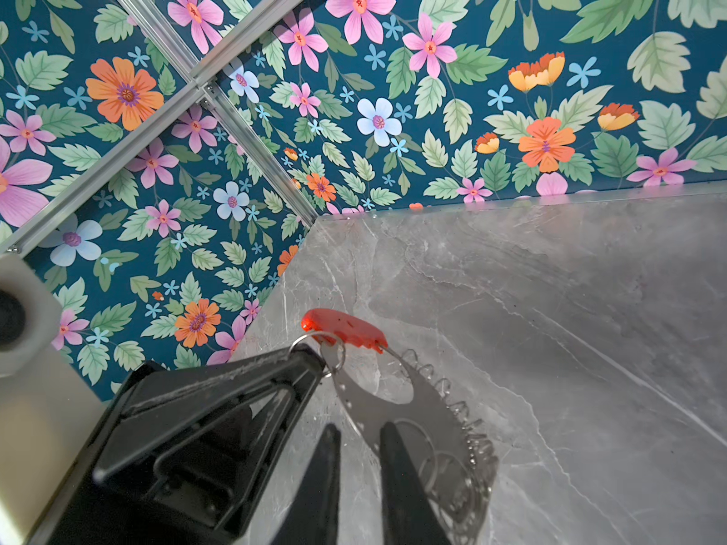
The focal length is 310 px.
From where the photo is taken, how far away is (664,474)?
0.26 m

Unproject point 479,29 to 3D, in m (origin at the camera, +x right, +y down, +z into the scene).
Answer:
(0.144, -0.285, 0.377)

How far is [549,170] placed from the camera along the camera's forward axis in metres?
0.47

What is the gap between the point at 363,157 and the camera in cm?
62.7

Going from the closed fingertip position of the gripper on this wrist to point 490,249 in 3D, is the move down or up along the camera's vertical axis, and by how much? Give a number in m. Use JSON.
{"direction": "up", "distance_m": 0.082}

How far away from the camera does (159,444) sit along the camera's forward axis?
108 millimetres

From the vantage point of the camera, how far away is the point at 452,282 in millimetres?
481

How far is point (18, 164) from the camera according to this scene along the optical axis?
0.47 metres

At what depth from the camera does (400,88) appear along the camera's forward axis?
480 millimetres

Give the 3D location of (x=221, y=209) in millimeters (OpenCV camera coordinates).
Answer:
(-336, -142, 717)

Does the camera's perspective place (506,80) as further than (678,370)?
Yes

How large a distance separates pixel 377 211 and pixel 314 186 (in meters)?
0.19

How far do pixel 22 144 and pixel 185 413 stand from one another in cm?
64.5

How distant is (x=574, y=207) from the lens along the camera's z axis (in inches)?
17.58

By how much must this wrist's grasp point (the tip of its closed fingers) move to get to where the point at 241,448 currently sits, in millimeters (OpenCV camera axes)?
(-52, 27, 44)

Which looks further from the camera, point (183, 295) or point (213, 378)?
point (183, 295)

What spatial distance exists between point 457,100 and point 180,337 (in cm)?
69.4

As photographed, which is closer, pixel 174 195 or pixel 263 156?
pixel 174 195

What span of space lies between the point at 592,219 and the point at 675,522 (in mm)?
315

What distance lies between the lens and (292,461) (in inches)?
2.97

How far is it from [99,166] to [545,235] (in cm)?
73.6

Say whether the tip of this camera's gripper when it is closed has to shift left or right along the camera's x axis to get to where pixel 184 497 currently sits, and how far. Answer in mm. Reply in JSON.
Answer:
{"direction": "left", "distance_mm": 66}

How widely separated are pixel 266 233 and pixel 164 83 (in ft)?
1.20

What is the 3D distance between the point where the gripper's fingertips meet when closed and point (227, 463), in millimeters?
75

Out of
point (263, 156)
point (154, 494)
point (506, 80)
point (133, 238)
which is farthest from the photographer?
point (263, 156)

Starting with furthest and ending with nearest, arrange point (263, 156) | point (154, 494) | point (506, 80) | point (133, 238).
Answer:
point (263, 156), point (133, 238), point (506, 80), point (154, 494)

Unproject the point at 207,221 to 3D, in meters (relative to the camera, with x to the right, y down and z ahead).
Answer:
(-0.359, -0.112, 0.695)
